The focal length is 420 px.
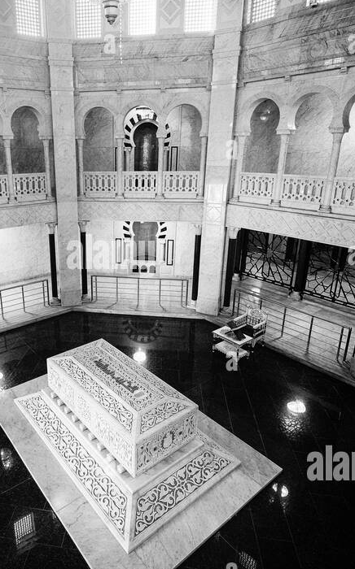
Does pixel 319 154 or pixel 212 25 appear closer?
pixel 212 25

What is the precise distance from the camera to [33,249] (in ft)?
50.1

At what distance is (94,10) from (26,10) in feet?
5.96

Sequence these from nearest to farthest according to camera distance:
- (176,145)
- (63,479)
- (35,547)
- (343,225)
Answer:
(35,547) < (63,479) < (343,225) < (176,145)

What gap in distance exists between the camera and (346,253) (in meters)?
16.7

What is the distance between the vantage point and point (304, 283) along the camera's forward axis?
47.5 feet

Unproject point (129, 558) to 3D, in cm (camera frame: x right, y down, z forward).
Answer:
(-63, 346, 513)

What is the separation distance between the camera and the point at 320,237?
1084 cm

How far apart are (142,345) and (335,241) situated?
5.23m

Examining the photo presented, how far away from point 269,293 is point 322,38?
7370 millimetres

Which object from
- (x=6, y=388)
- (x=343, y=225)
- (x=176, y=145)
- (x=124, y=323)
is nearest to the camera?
(x=6, y=388)

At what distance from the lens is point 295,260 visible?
1650 cm

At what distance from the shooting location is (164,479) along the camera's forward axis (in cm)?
591

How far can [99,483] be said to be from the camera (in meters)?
5.94

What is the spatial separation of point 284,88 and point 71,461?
32.1 feet

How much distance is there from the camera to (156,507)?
18.8 ft

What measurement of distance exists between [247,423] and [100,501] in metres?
3.29

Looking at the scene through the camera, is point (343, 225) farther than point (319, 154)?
No

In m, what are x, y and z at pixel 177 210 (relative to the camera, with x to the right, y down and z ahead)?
(-0.10, -2.13, 12.69)

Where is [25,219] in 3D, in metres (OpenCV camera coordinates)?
(-4.43, -1.86, 11.68)

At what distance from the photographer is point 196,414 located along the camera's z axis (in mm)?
7869

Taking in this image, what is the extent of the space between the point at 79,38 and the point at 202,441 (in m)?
10.9
